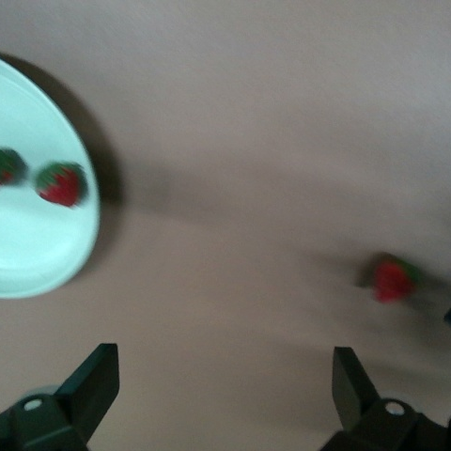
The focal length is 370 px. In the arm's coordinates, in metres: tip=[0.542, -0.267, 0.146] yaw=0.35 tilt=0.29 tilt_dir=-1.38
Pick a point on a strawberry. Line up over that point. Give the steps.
Strawberry: at (59, 182)
Going straight down, the gripper lands at: (244, 238)
Error right in the image ≈ -0.131 m
Error up in the image ≈ 0.056 m
Image right, in the arm's axes = (cos(yaw), sin(yaw)) = (cos(0.35), sin(0.35)) = (0.939, 0.343)
Image up, in the arm's axes = (-sin(yaw), cos(yaw)) = (-0.343, 0.939)
Move = error right * image right + error up * image up = -0.131 * (0.939, 0.343) + 0.056 * (-0.343, 0.939) = (-0.142, 0.008) m
New position = tip + move = (0.542, -0.267) + (-0.142, 0.008) = (0.400, -0.259) m
Distance to move = sqrt((-0.142)^2 + 0.008^2) = 0.142 m
Lined up already (within 0.02 m)? 0.142 >= 0.02, so no
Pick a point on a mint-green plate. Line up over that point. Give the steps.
Mint-green plate: at (15, 244)
Going straight down, the gripper lands at: (244, 238)
Error right in the image ≈ -0.196 m
Error up in the image ≈ -0.004 m
Image right, in the arm's axes = (cos(yaw), sin(yaw)) = (cos(0.35), sin(0.35)) = (0.939, 0.343)
Image up, in the arm's axes = (-sin(yaw), cos(yaw)) = (-0.343, 0.939)
Move = error right * image right + error up * image up = -0.196 * (0.939, 0.343) + (-0.004) * (-0.343, 0.939) = (-0.183, -0.071) m
New position = tip + move = (0.542, -0.267) + (-0.183, -0.071) = (0.359, -0.338) m
Distance to move = sqrt((-0.183)^2 + (-0.071)^2) = 0.196 m
Lined up already (within 0.02 m)? 0.196 >= 0.02, so no
